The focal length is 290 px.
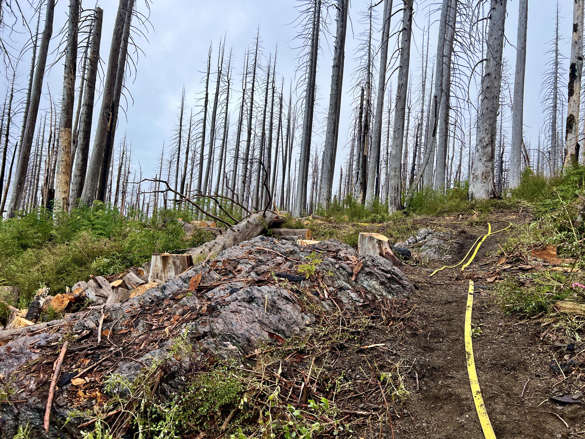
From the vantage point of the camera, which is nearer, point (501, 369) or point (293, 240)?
point (501, 369)

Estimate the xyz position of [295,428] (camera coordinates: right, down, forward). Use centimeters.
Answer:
(2, 151, 212)

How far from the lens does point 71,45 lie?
8922 millimetres

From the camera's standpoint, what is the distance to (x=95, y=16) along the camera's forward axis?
9477mm

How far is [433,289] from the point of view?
190 inches

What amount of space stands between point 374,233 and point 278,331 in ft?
13.5

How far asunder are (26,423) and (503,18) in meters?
14.5

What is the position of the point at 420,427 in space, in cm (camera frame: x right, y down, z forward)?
(96, 156, 220)

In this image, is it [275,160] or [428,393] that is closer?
[428,393]

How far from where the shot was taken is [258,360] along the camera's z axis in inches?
107

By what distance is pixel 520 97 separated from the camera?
1523 centimetres

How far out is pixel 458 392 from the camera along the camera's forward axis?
8.15 ft

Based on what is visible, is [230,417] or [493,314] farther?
[493,314]

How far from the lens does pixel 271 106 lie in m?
28.0

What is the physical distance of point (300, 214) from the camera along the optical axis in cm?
1581

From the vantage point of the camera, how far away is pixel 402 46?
10.6 m

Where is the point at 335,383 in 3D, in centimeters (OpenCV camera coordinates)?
(38, 147, 263)

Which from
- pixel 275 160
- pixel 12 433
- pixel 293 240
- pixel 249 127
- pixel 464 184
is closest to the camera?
pixel 12 433

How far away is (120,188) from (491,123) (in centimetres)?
4057

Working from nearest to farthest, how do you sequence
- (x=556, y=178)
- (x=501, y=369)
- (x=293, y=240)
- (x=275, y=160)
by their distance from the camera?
(x=501, y=369) → (x=293, y=240) → (x=556, y=178) → (x=275, y=160)

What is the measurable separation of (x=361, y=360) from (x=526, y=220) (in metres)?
6.67

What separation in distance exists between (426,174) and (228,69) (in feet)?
59.2

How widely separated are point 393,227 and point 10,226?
10.6 meters
